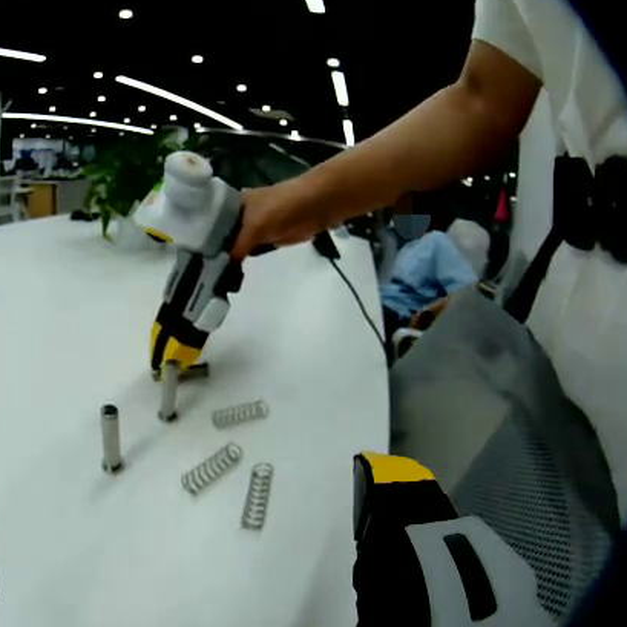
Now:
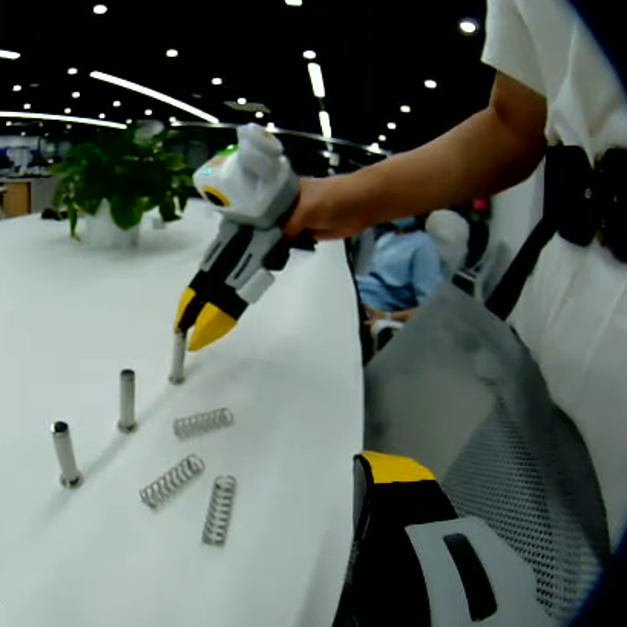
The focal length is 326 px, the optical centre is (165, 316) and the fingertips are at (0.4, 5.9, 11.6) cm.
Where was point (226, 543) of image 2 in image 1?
[263, 527]
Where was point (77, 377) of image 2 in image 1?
[103, 372]
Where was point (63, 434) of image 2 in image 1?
[112, 417]
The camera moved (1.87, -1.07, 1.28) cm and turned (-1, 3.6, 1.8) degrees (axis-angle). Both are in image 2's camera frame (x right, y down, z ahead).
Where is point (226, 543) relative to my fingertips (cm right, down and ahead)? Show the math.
In image 1: (263, 527)
Lens distortion: too large to triangulate
Estimated depth ≈ 17.5 cm
Right of the camera ≈ 4.0 cm
Down from the camera ≈ 15.1 cm
Offset = (right, down, depth) − fingertips = (4.0, 15.1, 17.5) − (0.4, 5.9, 11.6) = (3.6, 9.2, 5.9) cm
Between the fingers? no
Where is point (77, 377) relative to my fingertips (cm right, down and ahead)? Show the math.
In image 1: (103, 372)
Lens distortion: too large to triangulate
Estimated depth ≈ 32.5 cm
Right of the camera ≈ -9.1 cm
Down from the camera ≈ 6.4 cm
Offset = (right, down, depth) − fingertips = (-9.1, 6.4, 32.5) − (0.4, 5.9, 11.6) = (-9.5, 0.5, 20.9) cm
Between the fingers? no
